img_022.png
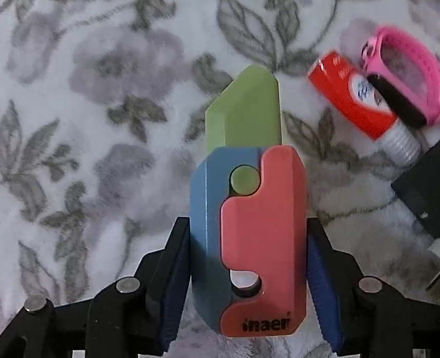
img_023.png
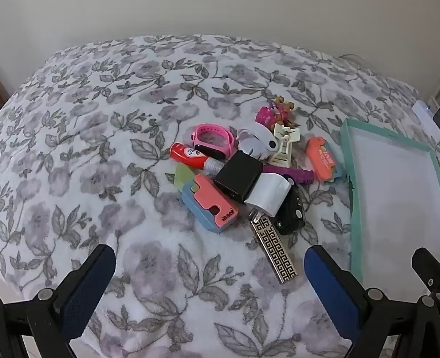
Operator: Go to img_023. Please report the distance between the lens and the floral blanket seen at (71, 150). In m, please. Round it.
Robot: 0.32 m
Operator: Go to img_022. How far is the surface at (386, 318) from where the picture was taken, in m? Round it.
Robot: 0.06 m
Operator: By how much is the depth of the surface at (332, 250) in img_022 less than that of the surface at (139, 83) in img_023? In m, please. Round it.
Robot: 0.31 m
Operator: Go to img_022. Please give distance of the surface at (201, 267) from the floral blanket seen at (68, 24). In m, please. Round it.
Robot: 0.18 m
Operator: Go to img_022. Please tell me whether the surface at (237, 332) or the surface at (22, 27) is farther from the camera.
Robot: The surface at (22, 27)
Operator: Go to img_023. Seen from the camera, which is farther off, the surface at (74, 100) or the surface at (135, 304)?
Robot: The surface at (74, 100)
